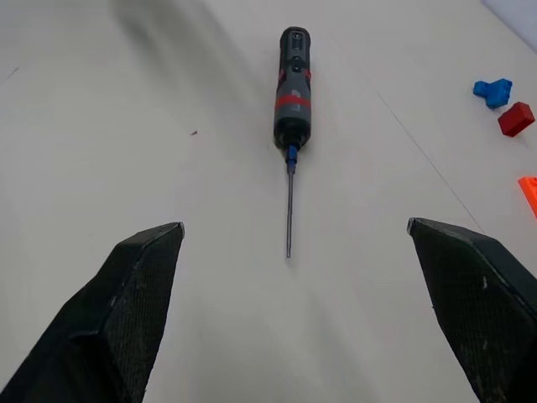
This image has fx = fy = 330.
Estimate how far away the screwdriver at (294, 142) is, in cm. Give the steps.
True span: about 2.7 cm
Edges: (274, 142), (306, 142)
Span in the image = 306 - 274 = 32 px
Distance = focal length * true span / span in the image = 330 * 2.7 / 32 = 27.8 cm
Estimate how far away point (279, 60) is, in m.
0.332
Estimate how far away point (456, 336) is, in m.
0.076
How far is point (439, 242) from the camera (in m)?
0.084
